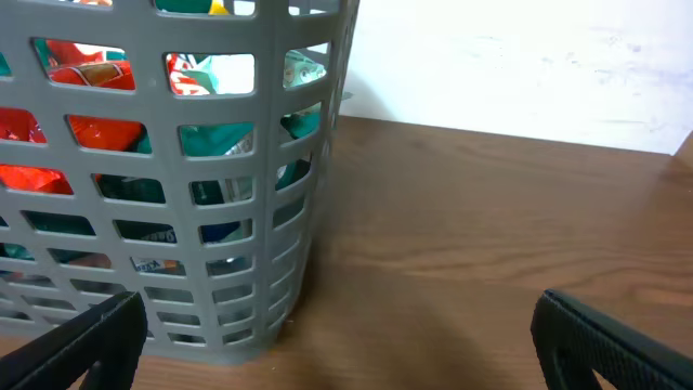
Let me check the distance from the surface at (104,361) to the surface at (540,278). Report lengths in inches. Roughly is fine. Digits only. 14
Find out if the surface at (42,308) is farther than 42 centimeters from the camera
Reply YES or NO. NO
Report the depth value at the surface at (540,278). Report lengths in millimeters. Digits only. 339
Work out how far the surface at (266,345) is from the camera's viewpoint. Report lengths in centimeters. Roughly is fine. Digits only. 25
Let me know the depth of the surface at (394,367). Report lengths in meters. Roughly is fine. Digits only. 0.25
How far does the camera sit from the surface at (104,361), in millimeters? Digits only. 73
